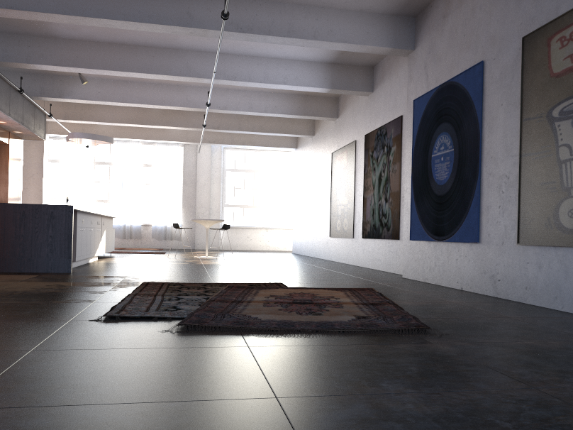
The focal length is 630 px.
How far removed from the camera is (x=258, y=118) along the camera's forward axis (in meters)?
17.9

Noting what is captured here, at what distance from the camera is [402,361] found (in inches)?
122

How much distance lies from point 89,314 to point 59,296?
1.36 metres

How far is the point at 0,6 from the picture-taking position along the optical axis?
8.60 meters

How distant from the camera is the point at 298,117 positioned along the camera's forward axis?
1535cm

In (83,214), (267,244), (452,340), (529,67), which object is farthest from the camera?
(267,244)

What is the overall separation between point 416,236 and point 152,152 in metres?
15.7

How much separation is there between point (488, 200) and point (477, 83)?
1.44 m

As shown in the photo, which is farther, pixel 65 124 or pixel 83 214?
pixel 65 124

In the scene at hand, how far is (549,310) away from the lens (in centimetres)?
546

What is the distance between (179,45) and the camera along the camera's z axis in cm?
1156

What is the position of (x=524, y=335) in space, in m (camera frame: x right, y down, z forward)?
(1.57, 0.79, 4.01)

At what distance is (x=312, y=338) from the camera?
3.77 m

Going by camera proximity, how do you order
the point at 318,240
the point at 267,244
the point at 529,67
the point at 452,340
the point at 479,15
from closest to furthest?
the point at 452,340, the point at 529,67, the point at 479,15, the point at 318,240, the point at 267,244

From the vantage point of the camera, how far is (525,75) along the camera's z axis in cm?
621

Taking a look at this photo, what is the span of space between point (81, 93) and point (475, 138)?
9908mm

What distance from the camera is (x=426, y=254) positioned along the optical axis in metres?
8.70

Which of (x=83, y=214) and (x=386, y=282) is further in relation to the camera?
(x=83, y=214)

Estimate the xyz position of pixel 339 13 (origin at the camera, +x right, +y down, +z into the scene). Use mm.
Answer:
(781, -2973, 9318)

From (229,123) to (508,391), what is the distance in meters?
15.8

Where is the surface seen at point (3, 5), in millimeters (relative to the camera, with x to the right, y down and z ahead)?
(-3662, -2722, 8608)

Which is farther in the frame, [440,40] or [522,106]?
[440,40]

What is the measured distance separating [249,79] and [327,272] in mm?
4013
